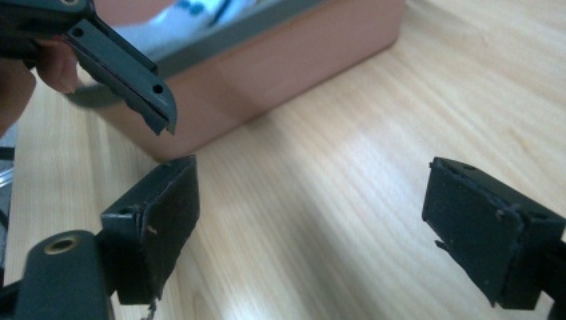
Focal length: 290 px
Need the camera-distance difference: the tub @ (267,74) minus point (451,302).
6.1 cm
How much distance lies between point (290,15) and the tub @ (267,74), point to point?
4.3 cm
Depth reading at point (529,110)?
19.4 cm
